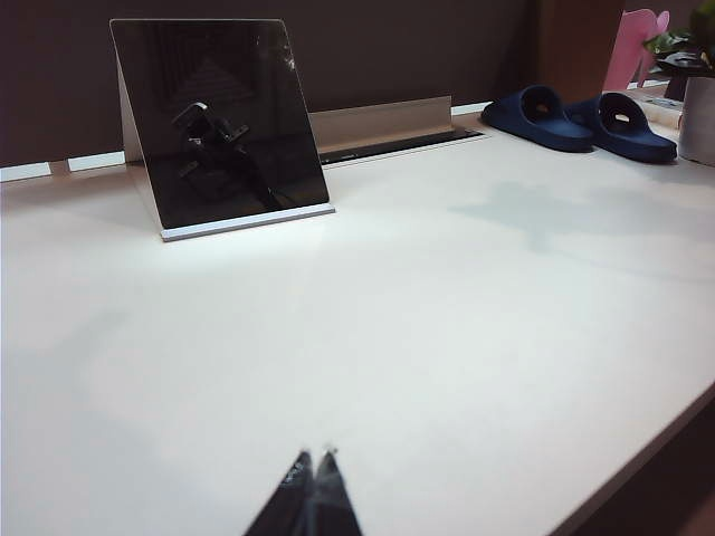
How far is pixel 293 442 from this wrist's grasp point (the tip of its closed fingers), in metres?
0.215

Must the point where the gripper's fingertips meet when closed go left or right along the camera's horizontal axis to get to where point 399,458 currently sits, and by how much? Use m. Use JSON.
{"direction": "right", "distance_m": 0.028}

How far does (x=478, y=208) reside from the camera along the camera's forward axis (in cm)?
62.9

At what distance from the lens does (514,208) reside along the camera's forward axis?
634 millimetres

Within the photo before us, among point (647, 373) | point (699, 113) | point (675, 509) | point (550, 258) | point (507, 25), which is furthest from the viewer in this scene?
point (507, 25)

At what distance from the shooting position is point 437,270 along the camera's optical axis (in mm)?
485

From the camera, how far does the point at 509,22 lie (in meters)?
1.027

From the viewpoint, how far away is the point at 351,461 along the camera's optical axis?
0.942 feet

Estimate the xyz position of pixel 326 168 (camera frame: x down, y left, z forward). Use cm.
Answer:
(-14.8, 5.9, 74.0)

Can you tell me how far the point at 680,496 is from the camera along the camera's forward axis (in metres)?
0.314

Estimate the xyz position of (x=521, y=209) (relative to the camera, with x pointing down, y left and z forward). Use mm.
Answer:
(-75, -192, 631)

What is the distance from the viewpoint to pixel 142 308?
1.341 ft

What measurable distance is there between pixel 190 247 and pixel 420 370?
0.902ft

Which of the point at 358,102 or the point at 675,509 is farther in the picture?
the point at 358,102

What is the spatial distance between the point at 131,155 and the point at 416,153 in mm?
422

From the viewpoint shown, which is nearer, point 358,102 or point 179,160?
point 179,160

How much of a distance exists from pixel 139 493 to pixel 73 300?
0.695ft

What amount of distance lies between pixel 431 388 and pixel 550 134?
67.9 centimetres

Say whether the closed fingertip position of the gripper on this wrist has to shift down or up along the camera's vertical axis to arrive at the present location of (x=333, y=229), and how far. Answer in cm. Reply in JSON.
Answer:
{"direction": "up", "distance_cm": 8.2}

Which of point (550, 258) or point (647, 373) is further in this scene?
point (550, 258)

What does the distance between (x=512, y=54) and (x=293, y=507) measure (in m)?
1.153

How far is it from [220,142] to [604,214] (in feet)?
1.530

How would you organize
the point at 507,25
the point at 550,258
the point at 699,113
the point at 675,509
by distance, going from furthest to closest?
the point at 507,25, the point at 699,113, the point at 550,258, the point at 675,509

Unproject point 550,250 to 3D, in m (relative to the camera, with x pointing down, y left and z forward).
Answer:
(-0.020, -0.193, 0.535)

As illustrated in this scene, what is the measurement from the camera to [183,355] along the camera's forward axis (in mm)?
361

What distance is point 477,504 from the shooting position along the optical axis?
0.876ft

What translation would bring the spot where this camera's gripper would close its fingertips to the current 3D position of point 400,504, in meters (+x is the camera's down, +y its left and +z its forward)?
(0.084, -0.027, 0.170)
